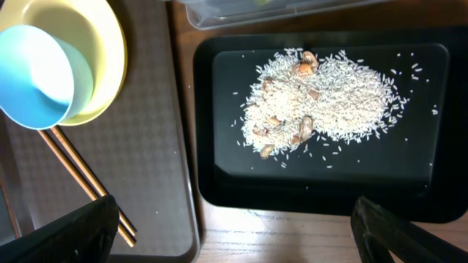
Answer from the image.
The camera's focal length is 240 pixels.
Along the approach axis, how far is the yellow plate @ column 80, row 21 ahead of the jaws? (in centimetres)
25.6 centimetres
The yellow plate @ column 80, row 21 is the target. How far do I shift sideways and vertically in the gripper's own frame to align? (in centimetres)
19.4 centimetres left, 7.3 centimetres up
